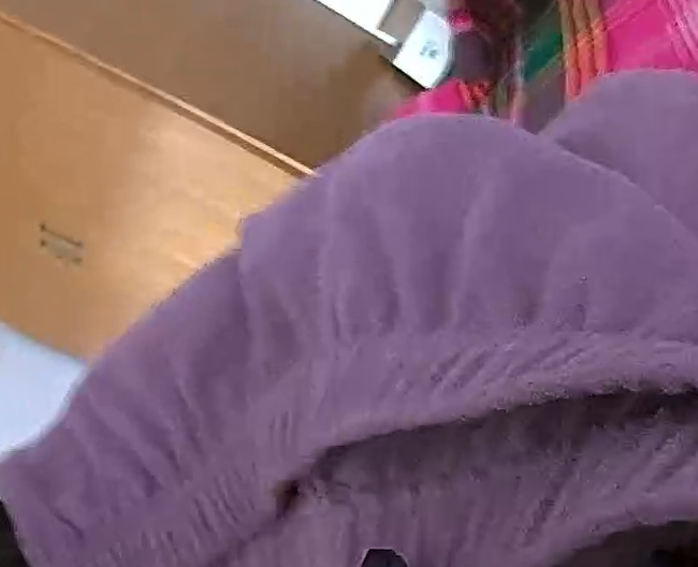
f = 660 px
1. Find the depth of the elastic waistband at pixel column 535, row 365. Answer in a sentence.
As far as I can tell, the elastic waistband at pixel column 535, row 365 is 10.5 cm from the camera.
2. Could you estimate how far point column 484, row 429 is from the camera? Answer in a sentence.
The distance between the lens and point column 484, row 429 is 11.5 cm.
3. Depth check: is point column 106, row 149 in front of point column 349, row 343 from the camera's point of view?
no
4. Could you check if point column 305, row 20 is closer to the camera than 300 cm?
yes
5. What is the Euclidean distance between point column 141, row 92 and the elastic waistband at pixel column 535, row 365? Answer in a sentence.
Measured point to point, point column 141, row 92 and the elastic waistband at pixel column 535, row 365 are 103.2 cm apart.
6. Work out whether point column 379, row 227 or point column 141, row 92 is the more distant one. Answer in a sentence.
Measured from the camera, the farther of point column 379, row 227 and point column 141, row 92 is point column 141, row 92.
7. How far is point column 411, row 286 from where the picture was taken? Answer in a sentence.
Looking through the camera, point column 411, row 286 is about 14.3 cm away.
